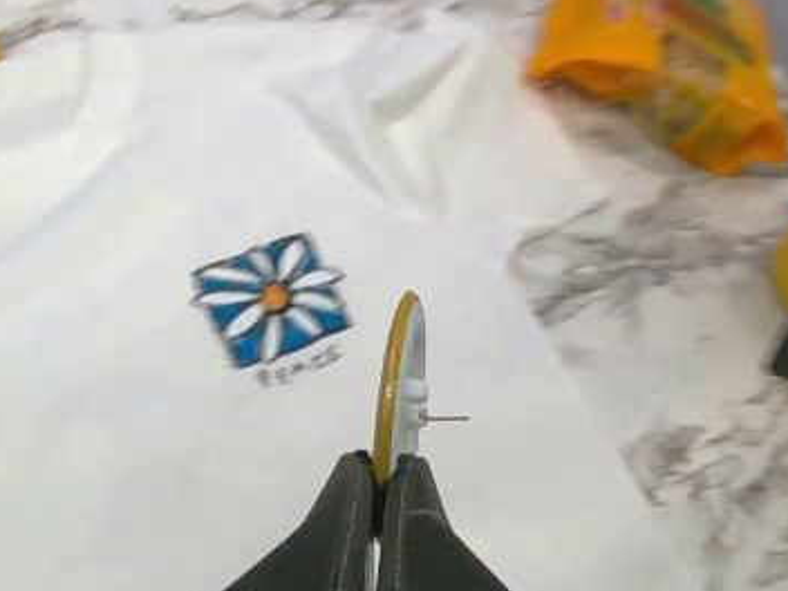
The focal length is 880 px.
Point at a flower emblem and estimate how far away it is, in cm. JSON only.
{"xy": [271, 301], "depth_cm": 51.0}
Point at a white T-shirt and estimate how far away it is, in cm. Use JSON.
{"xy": [48, 312], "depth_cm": 47.0}
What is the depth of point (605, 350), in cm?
56.1
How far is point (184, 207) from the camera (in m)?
0.52
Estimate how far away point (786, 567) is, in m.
0.52
